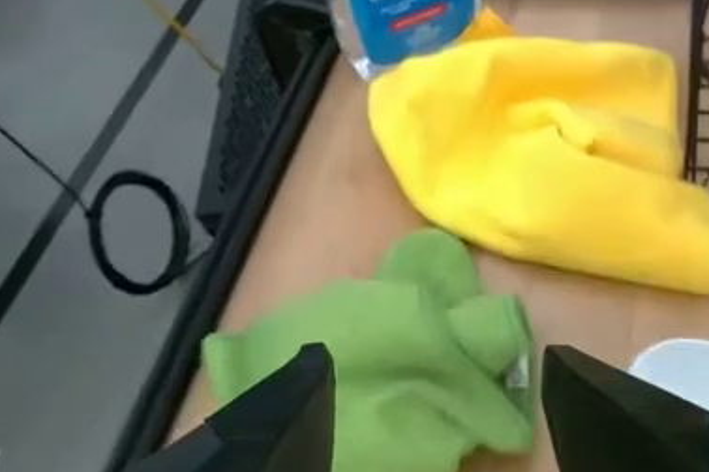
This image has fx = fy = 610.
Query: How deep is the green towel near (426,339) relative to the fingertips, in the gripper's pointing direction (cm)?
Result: Roughly 14cm.
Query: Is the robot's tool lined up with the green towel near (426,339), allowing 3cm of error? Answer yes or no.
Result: No.
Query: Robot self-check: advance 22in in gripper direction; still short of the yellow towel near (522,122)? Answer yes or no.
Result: No.
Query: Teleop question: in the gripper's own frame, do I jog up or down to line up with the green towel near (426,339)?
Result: Down.
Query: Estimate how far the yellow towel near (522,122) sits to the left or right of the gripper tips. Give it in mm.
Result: Right 75mm.
